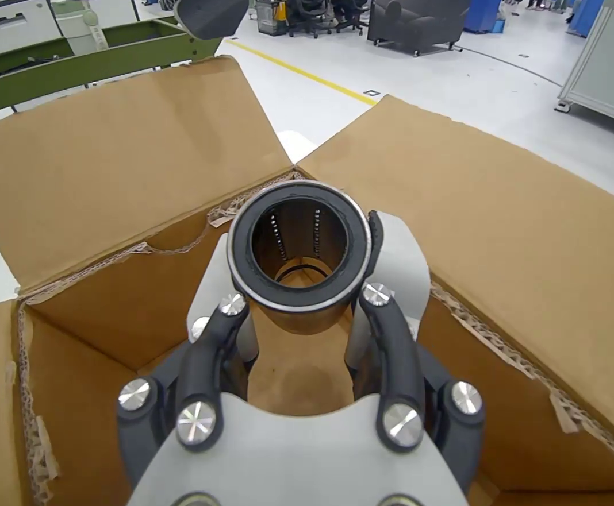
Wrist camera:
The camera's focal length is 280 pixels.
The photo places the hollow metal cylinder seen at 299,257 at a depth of thirteen centimetres.
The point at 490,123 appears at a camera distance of one hundred ninety-six centimetres.
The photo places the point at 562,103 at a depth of two hundred twelve centimetres.
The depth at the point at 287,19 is three hundred twenty-seven centimetres.
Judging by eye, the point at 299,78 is two hundred forty-six centimetres from the camera.
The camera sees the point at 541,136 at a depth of one hundred eighty-two centimetres.
